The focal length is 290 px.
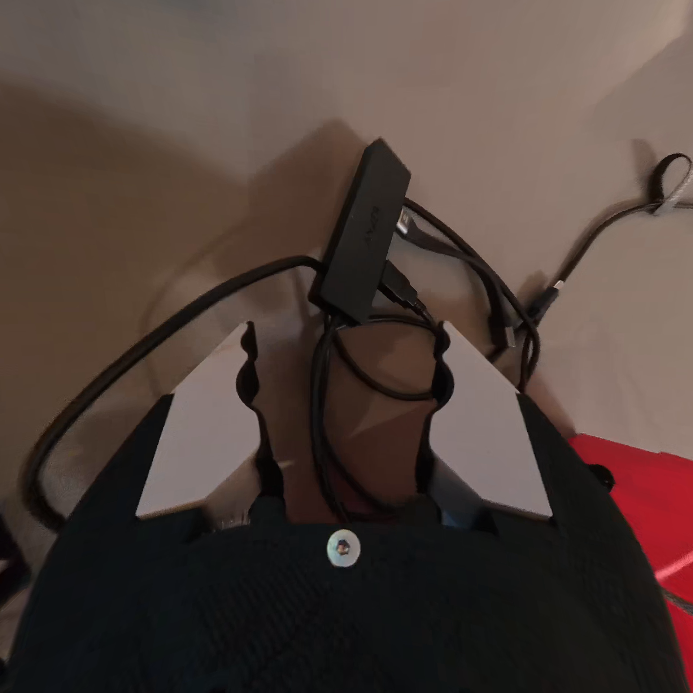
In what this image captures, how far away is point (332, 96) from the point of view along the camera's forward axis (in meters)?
0.18

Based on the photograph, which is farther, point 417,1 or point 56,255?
point 417,1

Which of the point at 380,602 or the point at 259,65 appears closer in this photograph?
the point at 380,602

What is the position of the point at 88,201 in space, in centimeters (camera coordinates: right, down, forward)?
(-14.4, -8.1, 16.2)

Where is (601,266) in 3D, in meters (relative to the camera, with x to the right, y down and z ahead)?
(0.193, -0.061, 0.221)

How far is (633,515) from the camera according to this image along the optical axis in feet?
0.48

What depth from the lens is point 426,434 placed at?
7.6 cm

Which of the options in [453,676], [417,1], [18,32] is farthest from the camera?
[417,1]

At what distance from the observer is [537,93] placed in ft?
0.66

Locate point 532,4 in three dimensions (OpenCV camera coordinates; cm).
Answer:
(12.6, -23.1, 19.7)

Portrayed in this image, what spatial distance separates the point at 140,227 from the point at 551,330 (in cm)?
28.3

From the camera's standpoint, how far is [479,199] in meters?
0.20

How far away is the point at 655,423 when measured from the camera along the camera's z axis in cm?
24.1

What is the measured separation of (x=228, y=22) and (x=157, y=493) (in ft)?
0.80

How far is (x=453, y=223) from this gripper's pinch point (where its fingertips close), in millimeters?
112

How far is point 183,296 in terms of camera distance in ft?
0.57

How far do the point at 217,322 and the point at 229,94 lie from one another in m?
0.13

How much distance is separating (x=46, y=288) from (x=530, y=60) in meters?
0.34

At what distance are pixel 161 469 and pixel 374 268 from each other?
129 mm

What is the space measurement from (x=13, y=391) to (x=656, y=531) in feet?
1.10

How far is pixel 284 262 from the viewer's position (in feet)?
0.55

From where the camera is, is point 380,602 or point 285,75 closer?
point 380,602

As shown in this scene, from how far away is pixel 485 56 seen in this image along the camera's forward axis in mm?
194

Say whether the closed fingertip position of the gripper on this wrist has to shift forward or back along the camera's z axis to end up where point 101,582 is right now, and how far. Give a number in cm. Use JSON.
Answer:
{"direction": "back", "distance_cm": 10.4}

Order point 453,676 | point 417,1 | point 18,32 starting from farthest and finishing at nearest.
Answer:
point 417,1 → point 18,32 → point 453,676

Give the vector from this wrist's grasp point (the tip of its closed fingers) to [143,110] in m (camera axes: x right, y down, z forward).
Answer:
(-0.114, -0.119, 0.011)

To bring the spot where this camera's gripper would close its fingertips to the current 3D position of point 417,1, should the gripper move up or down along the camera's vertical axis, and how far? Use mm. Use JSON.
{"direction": "up", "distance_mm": 205}
